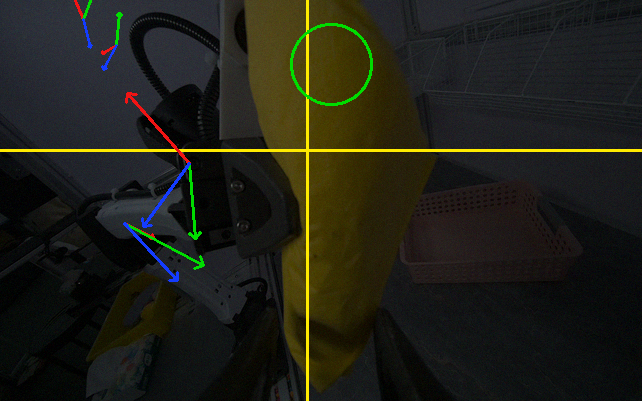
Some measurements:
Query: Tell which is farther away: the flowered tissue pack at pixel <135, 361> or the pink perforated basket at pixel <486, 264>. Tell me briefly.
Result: It's the flowered tissue pack.
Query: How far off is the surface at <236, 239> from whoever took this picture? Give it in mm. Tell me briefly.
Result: Its depth is about 132 mm.
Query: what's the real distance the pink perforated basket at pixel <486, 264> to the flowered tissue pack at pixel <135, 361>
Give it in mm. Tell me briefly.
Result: I get 888 mm.
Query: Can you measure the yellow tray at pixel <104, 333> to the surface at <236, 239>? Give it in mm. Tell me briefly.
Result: 952 mm
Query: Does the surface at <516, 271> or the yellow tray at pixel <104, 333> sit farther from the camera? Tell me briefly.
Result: That would be the yellow tray at pixel <104, 333>.
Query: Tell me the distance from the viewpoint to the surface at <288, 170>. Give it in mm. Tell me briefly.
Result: It's roughly 70 mm from the lens.
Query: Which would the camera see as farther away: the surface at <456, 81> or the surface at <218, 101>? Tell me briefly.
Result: It's the surface at <456, 81>.
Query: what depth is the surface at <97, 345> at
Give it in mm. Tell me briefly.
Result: 677 mm from the camera.
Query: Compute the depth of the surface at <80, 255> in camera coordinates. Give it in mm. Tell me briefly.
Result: Estimated at 674 mm.
